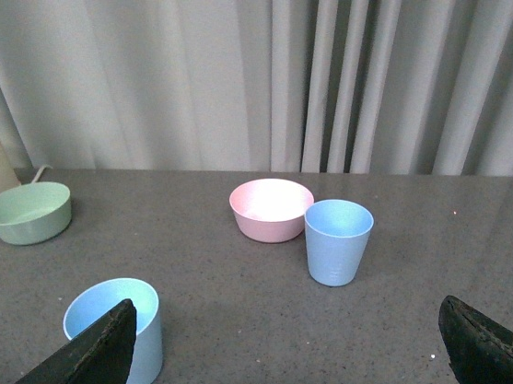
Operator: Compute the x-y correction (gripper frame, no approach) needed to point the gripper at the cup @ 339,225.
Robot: Right 3.7 in, then down 6.2 in
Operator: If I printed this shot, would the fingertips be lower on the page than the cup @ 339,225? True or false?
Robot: True
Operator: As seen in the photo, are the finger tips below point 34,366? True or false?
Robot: False
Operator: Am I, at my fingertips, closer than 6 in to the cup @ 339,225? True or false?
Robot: False
